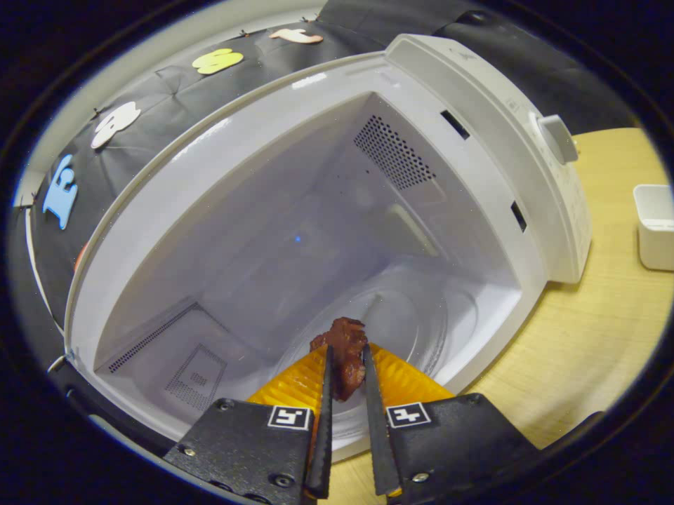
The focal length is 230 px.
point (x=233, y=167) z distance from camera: 78 millimetres
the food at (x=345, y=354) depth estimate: 124 millimetres
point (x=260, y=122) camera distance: 77 millimetres
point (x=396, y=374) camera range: 96 millimetres
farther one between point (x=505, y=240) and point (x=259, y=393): point (x=505, y=240)
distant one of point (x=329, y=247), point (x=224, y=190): point (x=329, y=247)
